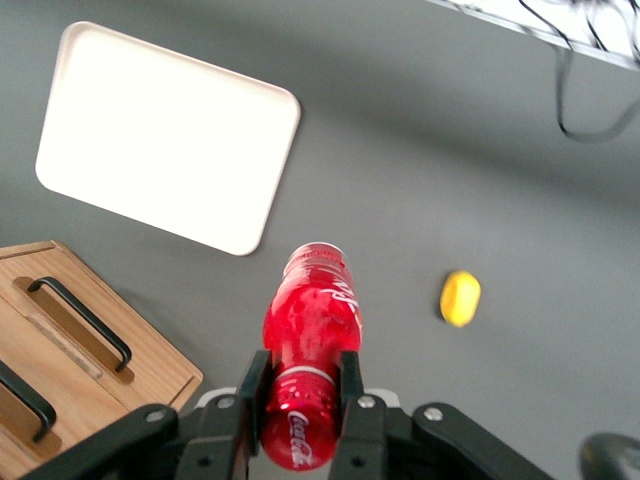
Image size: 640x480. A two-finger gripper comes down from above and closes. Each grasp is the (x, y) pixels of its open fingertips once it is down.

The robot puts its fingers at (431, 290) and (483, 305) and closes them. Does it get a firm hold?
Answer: Yes

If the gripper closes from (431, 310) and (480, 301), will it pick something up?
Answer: Yes

